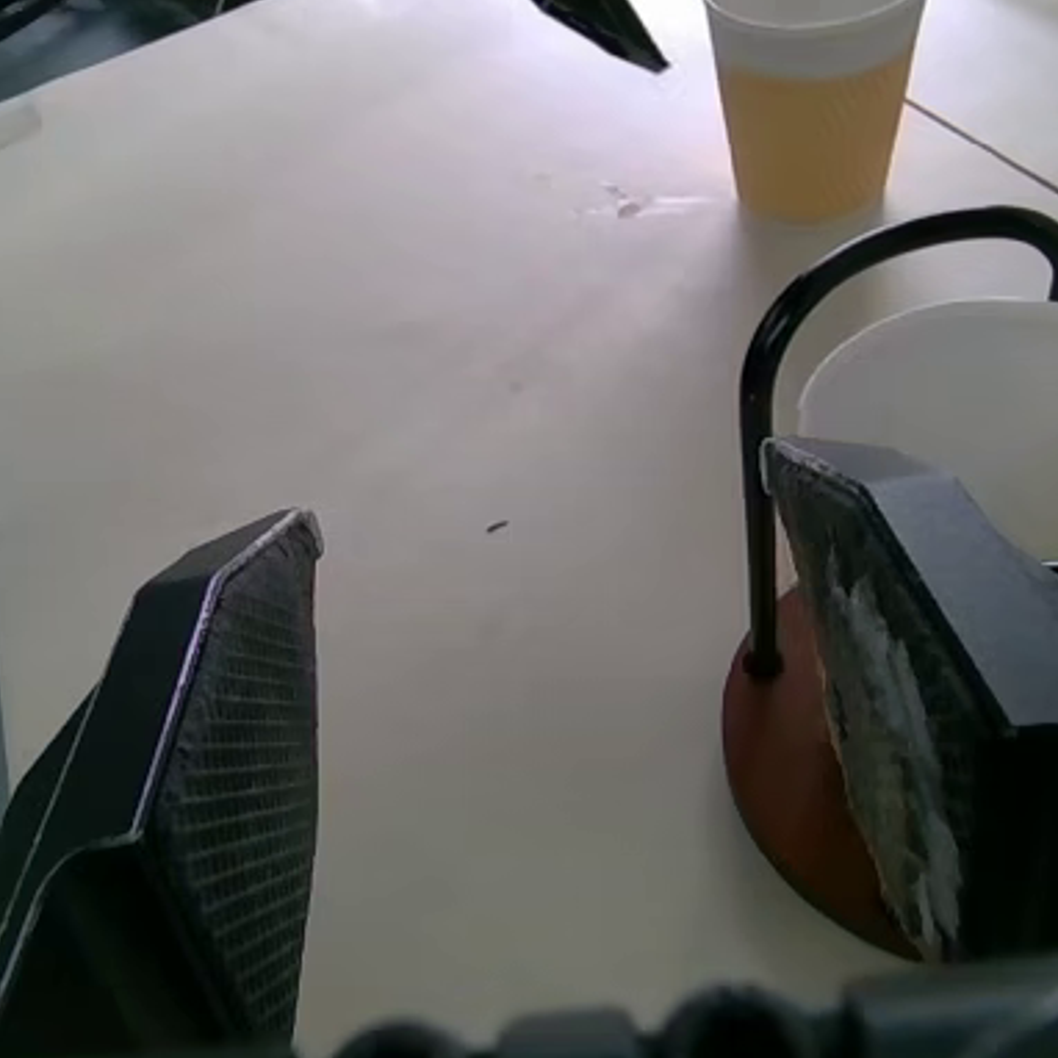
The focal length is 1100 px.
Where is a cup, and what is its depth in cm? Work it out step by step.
Location: (812, 12)
Edge pixels: (722, 90), (908, 59)
Size in pixels = sqrt((908 - 722)**2 + (90 - 59)**2) = 189 px
Physical size ~ 6.2 cm
Depth = focal length * physical size / size in pixels = 1100 * 6.2 / 189 = 36.1 cm
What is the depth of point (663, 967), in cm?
23.5
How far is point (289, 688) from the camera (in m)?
0.090
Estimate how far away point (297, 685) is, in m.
0.094
